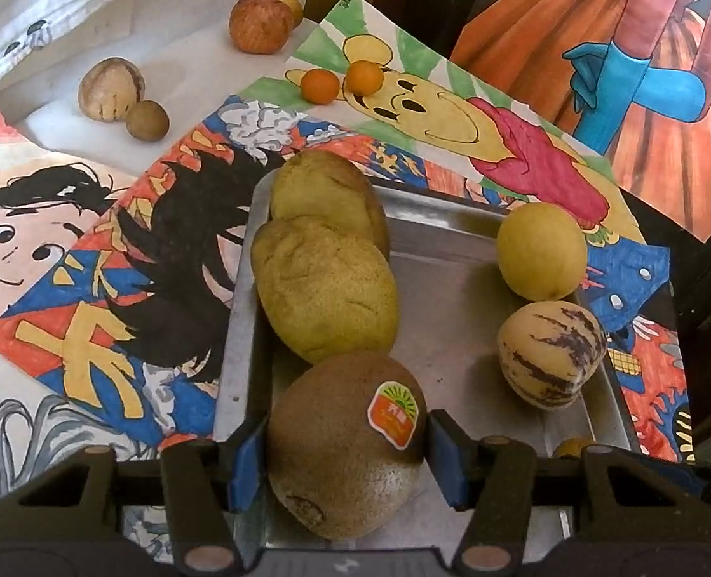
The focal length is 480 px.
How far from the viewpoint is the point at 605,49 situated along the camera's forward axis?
0.586 m

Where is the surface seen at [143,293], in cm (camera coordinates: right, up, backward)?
(-9.5, -0.2, -19.7)

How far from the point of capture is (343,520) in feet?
0.408

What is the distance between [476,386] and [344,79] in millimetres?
332

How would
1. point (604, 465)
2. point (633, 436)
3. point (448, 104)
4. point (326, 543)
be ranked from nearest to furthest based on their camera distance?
point (604, 465), point (326, 543), point (633, 436), point (448, 104)

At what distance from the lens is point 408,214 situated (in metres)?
0.293

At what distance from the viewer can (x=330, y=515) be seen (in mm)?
124

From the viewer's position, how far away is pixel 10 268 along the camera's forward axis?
0.182m

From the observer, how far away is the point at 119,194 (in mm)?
235

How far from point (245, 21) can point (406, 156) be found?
21.2 centimetres

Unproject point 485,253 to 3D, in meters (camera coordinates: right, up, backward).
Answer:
(0.083, 0.023, -0.293)

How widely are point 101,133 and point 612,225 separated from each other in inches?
16.45

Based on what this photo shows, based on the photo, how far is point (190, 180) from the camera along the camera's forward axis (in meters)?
0.259

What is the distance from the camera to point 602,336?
0.199 meters

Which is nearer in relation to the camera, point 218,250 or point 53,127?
point 218,250

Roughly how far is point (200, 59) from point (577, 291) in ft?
1.191

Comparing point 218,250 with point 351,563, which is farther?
point 218,250

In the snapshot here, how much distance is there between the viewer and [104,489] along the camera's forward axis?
0.071 meters

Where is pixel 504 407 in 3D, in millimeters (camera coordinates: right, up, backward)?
(73, -58, -217)

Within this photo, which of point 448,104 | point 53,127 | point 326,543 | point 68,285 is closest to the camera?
point 326,543

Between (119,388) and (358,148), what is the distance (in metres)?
0.234

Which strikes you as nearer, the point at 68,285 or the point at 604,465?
the point at 604,465
